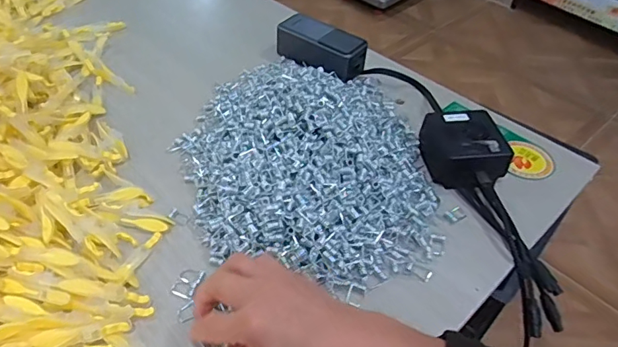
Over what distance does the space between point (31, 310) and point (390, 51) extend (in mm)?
2096

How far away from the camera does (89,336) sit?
0.385 meters

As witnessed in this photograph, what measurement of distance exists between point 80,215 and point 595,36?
8.080ft

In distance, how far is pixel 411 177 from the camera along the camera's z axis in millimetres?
531

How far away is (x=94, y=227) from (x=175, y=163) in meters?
0.124

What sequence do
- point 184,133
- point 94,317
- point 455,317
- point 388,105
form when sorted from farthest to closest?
1. point 388,105
2. point 184,133
3. point 455,317
4. point 94,317

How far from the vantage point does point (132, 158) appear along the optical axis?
0.548 m

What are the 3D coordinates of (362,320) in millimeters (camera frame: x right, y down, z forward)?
(36, 103, 351)

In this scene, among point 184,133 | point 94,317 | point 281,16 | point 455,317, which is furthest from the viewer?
point 281,16

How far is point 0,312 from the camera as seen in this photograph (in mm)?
384

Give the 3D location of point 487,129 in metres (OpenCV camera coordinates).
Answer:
(0.189, -0.048, 0.538)

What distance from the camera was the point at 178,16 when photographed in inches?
32.29

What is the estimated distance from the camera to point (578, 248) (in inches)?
54.92

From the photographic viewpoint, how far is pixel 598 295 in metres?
1.330

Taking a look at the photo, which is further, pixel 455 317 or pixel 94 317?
pixel 455 317

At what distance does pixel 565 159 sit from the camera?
591 millimetres

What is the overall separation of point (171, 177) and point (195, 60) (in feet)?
0.846

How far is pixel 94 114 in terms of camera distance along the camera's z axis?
22.84 inches

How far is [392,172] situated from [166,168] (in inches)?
9.96

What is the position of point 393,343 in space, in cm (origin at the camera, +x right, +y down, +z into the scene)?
(5.5, 11.4, 33.9)

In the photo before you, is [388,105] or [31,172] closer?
[31,172]

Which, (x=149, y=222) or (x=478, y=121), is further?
(x=478, y=121)

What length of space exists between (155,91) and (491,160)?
16.96 inches
